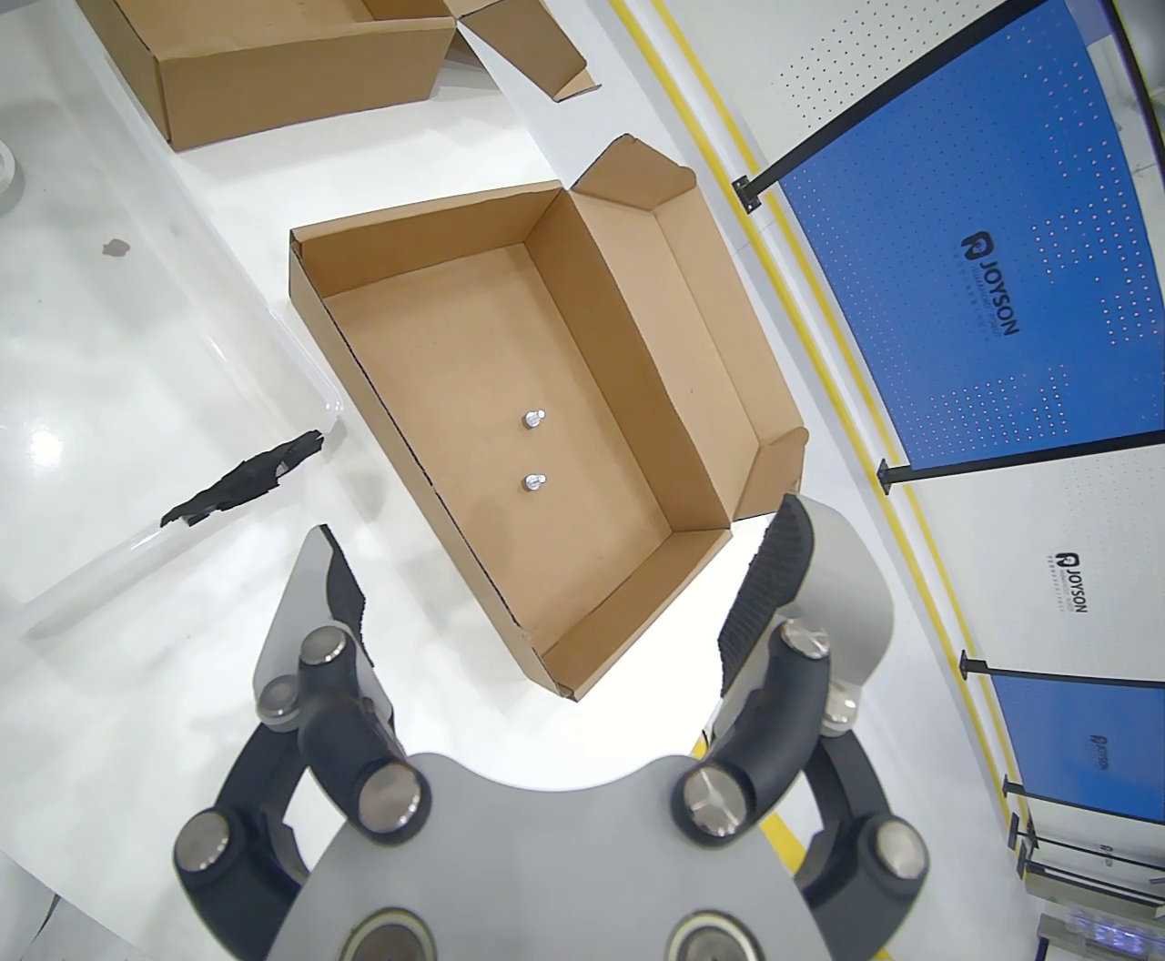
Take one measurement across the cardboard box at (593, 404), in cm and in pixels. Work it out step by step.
Actual size ≈ 33.3 cm
Edges: (466, 195), (696, 572)
Size in the image = √((696 − 466)² + (572 − 195)²) = 442 px
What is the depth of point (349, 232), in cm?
24.9
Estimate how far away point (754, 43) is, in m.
1.35
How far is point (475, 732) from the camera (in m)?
0.31
